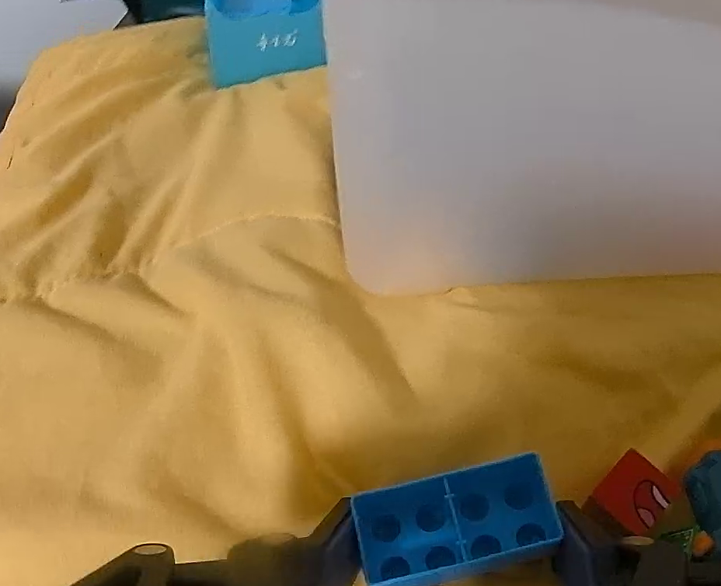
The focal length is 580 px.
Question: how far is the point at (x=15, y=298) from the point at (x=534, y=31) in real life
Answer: ~211 millimeters.

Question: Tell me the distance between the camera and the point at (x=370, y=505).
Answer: ~134 millimeters.

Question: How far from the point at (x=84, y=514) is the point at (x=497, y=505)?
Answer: ~121 millimeters.

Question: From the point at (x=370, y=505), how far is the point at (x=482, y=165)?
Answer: ~109 millimeters.

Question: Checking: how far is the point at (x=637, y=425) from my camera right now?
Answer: ~173 millimeters.

